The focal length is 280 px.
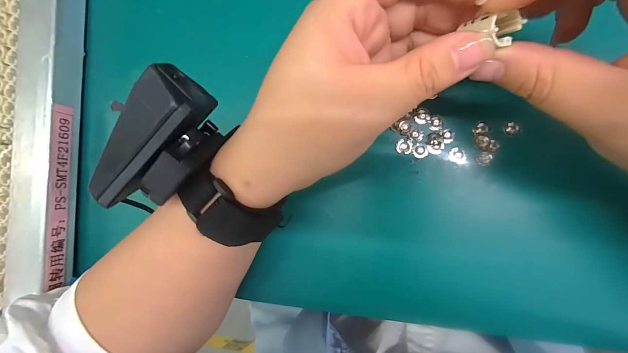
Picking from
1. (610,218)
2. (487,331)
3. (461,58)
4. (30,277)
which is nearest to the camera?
(461,58)

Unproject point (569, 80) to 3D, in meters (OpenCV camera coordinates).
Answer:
(0.093, -0.035, 0.103)

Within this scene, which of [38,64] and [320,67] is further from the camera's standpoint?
[38,64]

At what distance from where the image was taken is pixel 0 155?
9.46 inches

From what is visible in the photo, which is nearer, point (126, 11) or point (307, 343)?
point (307, 343)

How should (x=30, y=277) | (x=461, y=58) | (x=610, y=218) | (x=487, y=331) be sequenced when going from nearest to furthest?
(x=461, y=58), (x=610, y=218), (x=30, y=277), (x=487, y=331)

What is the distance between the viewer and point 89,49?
254mm

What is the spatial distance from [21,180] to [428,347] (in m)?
0.371

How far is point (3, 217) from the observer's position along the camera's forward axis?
23.9cm

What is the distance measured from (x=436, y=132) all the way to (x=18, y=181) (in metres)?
0.329

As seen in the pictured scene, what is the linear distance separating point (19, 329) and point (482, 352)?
0.333 meters

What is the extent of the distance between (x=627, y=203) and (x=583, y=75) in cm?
12.6

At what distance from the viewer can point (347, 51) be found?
11.3 centimetres

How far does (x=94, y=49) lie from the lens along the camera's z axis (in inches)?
10.10

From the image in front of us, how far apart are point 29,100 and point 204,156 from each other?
20.7cm

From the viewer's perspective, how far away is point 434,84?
11.6cm

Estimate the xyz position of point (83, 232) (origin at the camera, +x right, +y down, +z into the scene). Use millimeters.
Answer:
(-207, 50, 257)

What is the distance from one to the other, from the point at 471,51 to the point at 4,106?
34.5 centimetres

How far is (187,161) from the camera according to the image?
0.410 feet

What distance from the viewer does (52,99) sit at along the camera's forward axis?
22.9 cm

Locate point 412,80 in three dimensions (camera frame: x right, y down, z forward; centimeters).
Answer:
(3.9, -3.8, 11.2)

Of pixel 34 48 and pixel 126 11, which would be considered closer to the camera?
pixel 34 48

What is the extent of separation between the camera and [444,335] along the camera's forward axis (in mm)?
263
